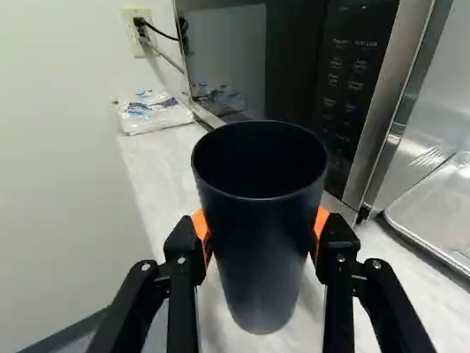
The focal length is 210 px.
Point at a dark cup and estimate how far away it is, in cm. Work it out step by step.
Pixel: (260, 170)
Endpoints: (250, 121), (294, 303)
Span in pixels = √((294 − 250)² + (303 − 121)²) = 187 px
Actual span ≈ 14.7 cm
Depth = focal length × actual span ÷ span in pixels = 210 × 14.7 ÷ 187 = 16.5 cm
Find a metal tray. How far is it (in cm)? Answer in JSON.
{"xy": [469, 212], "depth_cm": 31.3}
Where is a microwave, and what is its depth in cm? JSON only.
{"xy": [302, 35], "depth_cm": 20.9}
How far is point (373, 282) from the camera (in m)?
0.112
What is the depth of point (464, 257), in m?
0.249
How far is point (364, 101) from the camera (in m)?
0.179
